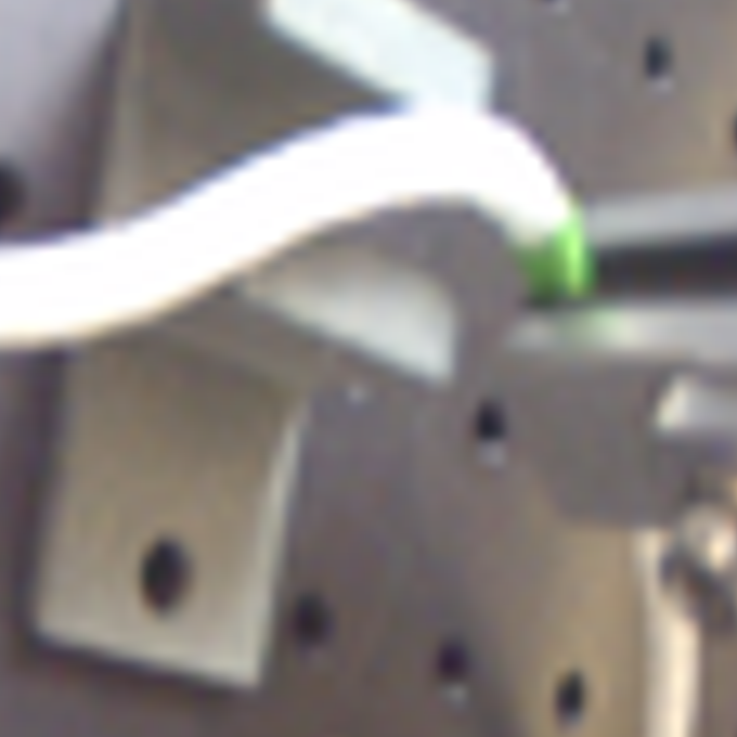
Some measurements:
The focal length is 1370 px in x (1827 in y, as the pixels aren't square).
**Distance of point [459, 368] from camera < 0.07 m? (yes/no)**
no

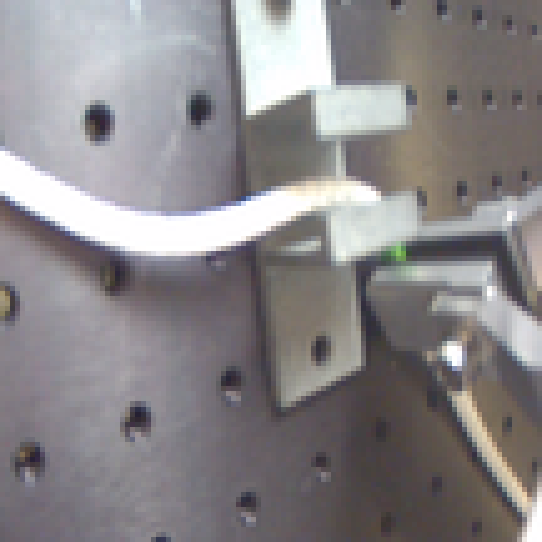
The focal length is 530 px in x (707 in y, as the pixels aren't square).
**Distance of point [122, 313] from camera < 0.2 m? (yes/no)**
yes

